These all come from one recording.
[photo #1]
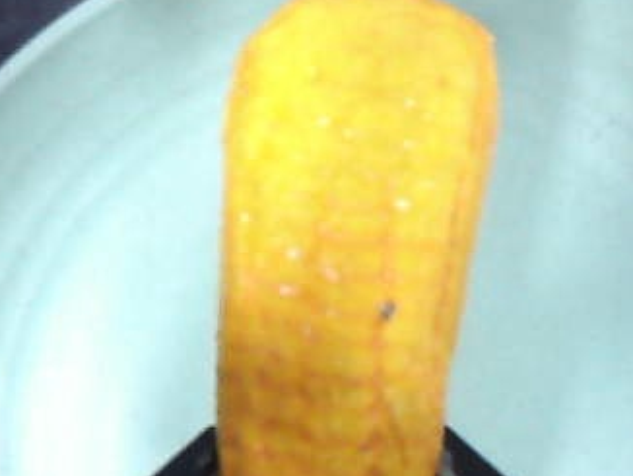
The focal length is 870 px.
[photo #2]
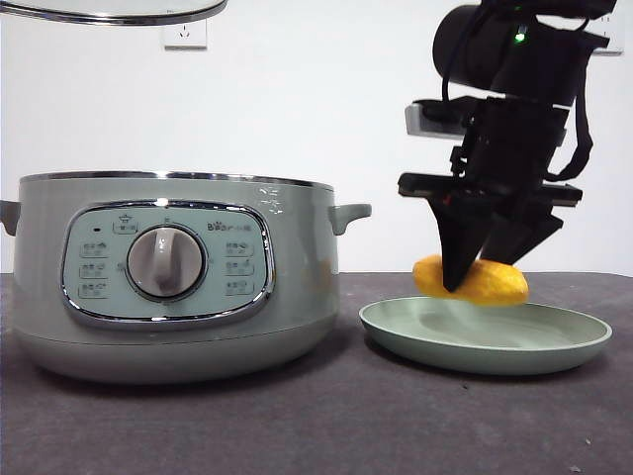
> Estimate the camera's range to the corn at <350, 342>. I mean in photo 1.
Approx. 10.0cm.
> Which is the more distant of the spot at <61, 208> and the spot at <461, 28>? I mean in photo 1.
The spot at <61, 208>.
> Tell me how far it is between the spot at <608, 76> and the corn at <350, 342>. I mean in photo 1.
Approx. 10.5cm.
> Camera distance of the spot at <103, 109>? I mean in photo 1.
Approx. 18.1cm.
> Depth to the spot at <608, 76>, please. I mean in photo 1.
Approx. 17.8cm.
